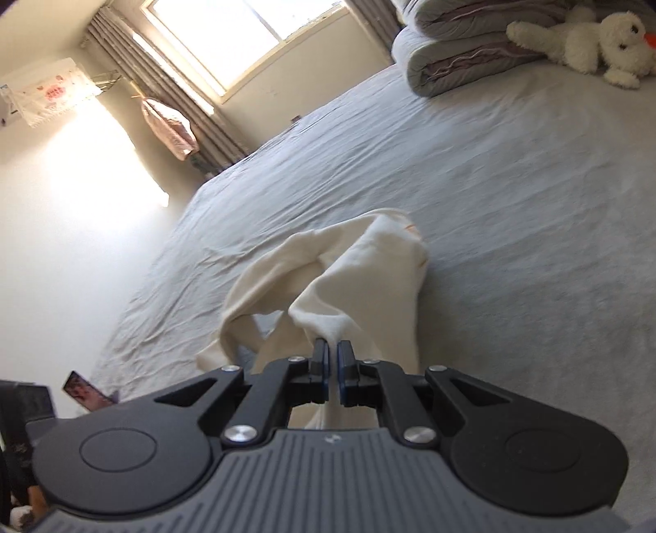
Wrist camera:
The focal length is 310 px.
Does the point at (258,185) fall at a range of less than 0.6 meters from the camera? Yes or no?
no

Check which of the point at (204,151) and the point at (197,326) is farther from the camera.
point at (204,151)

Report the depth value at the point at (501,36). Measure in m. A rough figure will do. Just the number.
0.45

Determine whether the point at (390,307) or the point at (224,86) is closer to the camera.
point at (390,307)

